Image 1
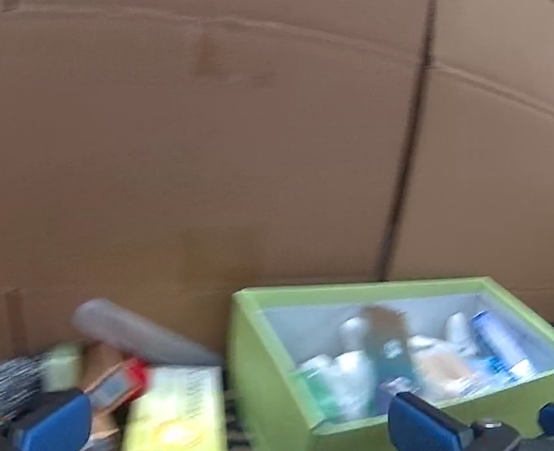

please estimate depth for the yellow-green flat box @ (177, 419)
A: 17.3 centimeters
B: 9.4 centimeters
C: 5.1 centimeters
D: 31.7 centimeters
D
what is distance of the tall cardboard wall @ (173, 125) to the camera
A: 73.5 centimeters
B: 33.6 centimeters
B
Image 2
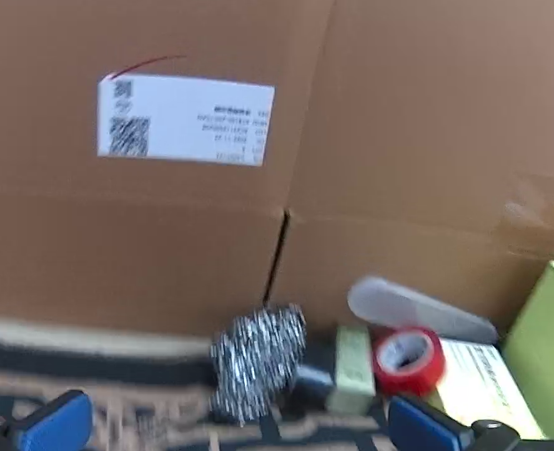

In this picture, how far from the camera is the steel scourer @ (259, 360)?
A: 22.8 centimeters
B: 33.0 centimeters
A
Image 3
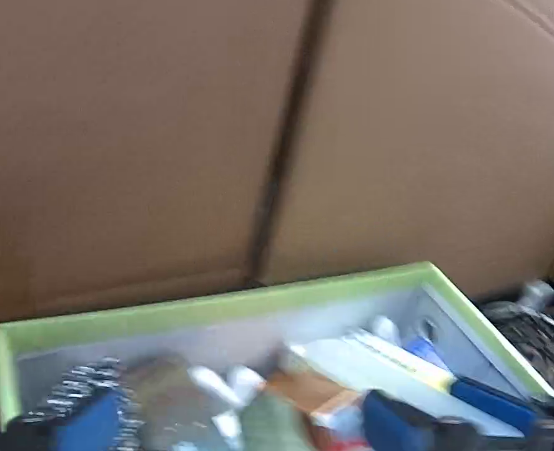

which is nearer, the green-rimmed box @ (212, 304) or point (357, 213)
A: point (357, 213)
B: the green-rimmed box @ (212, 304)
B
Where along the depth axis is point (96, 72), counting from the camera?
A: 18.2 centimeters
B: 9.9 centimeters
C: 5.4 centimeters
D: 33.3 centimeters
A
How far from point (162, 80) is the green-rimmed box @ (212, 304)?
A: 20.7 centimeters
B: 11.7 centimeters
B
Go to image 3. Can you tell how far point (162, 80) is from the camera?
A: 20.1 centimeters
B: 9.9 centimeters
A
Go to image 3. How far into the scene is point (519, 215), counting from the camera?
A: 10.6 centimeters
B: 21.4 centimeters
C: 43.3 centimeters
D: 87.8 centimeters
C
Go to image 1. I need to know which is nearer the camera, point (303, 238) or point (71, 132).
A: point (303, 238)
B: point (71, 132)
B
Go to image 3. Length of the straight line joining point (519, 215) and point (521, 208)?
0.9 centimeters
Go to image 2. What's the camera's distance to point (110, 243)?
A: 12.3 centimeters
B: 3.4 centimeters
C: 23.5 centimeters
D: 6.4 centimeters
C
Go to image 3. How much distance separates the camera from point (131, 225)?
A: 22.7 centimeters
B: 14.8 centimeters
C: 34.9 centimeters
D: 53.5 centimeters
A
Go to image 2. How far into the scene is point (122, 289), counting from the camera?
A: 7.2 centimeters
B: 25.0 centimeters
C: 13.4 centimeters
B
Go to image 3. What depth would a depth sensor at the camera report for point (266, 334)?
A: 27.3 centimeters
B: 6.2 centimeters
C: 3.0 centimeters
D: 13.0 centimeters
A
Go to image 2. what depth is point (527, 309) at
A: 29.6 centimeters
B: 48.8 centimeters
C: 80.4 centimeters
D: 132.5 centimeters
A
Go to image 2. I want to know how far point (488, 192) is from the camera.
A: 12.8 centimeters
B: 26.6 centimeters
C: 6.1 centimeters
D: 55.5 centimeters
B
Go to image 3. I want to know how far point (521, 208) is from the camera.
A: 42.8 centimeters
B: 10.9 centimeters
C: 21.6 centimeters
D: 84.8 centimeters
A
